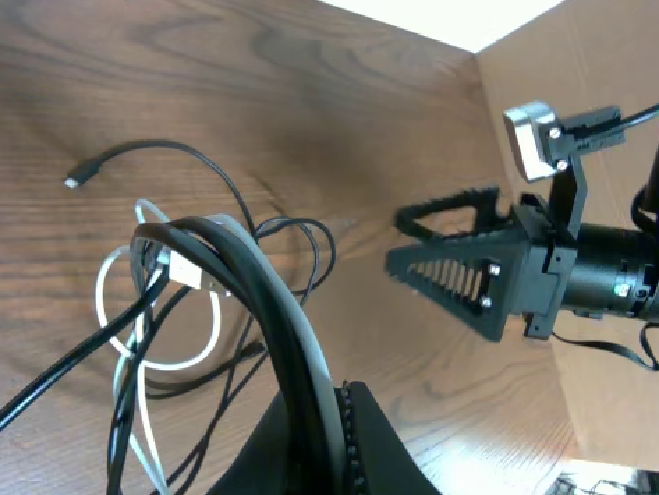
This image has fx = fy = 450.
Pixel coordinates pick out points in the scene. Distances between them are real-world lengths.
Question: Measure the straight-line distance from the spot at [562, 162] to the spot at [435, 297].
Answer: 10.4 cm

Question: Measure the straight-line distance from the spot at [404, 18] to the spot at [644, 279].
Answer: 59.9 cm

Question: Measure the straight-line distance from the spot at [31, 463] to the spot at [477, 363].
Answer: 57.9 cm

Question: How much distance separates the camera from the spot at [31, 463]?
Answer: 30.4 cm

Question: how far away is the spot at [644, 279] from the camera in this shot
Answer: 27.0 cm

